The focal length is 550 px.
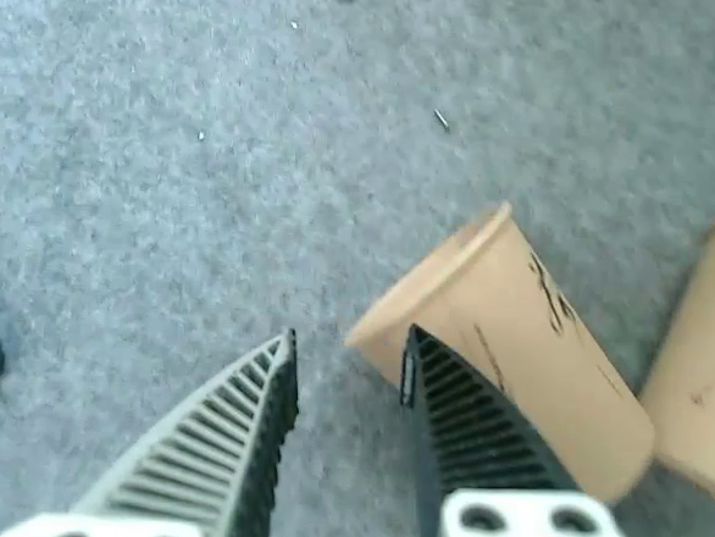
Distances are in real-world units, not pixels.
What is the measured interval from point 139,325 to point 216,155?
0.08 metres

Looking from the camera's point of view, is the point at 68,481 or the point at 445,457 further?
the point at 68,481

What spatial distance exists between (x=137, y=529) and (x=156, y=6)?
0.782ft

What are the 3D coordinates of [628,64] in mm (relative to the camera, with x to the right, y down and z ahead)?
(124, -93, 252)

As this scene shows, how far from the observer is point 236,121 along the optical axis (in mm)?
238

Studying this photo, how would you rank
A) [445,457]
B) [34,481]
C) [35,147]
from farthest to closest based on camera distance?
[35,147] → [34,481] → [445,457]

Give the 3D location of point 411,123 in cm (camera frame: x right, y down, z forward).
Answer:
(2.4, -6.3, 24.2)

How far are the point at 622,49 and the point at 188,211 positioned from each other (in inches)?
8.19

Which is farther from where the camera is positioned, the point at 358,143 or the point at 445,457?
the point at 358,143

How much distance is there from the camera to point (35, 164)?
0.755 feet

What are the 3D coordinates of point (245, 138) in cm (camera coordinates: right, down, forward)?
(-4.8, -5.6, 23.6)

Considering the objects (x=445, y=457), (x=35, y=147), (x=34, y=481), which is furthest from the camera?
(x=35, y=147)

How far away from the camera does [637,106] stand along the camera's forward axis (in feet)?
0.81

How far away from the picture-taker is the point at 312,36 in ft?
0.81

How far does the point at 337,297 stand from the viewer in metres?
0.22

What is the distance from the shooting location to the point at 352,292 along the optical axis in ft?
0.74

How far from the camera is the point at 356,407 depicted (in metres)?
0.22

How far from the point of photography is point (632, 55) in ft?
0.83

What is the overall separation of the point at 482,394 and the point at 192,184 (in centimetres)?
16.7

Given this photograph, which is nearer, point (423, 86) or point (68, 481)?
point (68, 481)

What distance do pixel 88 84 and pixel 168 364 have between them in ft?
0.41

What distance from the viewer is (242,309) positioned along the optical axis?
221 millimetres
